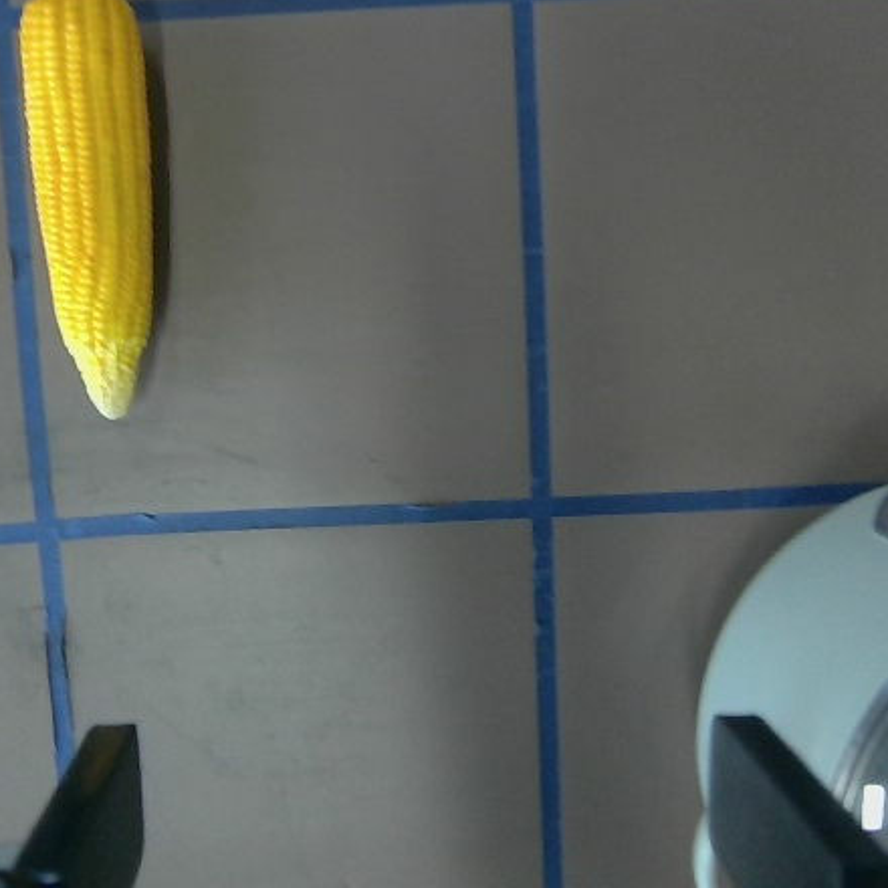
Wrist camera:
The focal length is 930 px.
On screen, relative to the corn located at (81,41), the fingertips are lower.
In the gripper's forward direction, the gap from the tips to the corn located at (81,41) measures 24.9 centimeters.
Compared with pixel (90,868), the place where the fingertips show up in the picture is higher.
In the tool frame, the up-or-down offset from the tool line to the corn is 18.5 centimeters up.
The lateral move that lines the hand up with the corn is 12.2 centimeters to the left.
